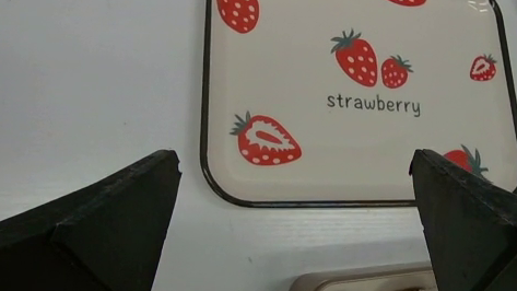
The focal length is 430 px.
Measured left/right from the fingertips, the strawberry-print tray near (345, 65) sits 4.2 cm to the right.
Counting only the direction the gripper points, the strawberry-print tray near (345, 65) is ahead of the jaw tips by 23.3 cm.
